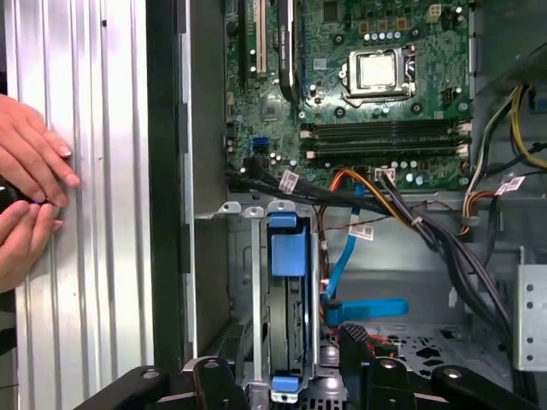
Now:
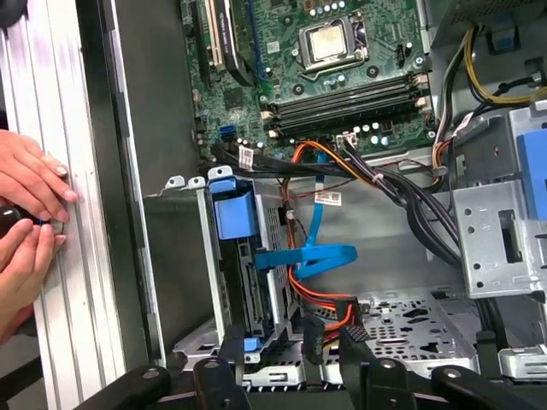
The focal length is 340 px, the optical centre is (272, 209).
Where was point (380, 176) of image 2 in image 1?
[419, 220]
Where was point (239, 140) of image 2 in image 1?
[272, 155]
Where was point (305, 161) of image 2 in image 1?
[338, 187]
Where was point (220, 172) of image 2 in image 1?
[281, 206]
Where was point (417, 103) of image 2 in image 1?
[458, 150]
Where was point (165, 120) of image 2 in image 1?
[207, 127]
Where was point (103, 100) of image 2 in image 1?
[165, 108]
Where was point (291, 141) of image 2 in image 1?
[327, 165]
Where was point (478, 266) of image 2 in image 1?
[530, 341]
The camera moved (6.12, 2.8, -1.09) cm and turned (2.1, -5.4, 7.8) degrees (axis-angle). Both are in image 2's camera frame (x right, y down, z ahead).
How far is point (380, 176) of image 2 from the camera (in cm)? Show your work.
In image 1: (419, 220)
Lens distortion: small
With the camera's turn undone = (419, 220) rotated by (-2.1, 5.4, -7.8) degrees = (460, 210)
Shift in x = 460 - 380 = 80 px
Pixels from centre = 460 - 272 = 188 px
Depth = (focal length * move right - pixels from centre * move ahead) / shift = (340 * 6.12 - 188 * (-1.09)) / 80 = (2080.8 - (-204.92)) / 80 = 2285.72 / 80 = 28.6 cm
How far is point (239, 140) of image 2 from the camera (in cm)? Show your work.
In image 1: (272, 155)
Lens distortion: small
With the camera's turn undone = (272, 155) rotated by (-2.1, 5.4, -7.8) degrees = (297, 166)
Shift in x = 297 - 239 = 58 px
Pixels from centre = 297 - 272 = 25 px
Depth = (focal length * move right - pixels from centre * move ahead) / shift = (340 * 6.12 - 25 * (-1.09)) / 58 = (2080.8 - (-27.25)) / 58 = 2108.05 / 58 = 36.3 cm
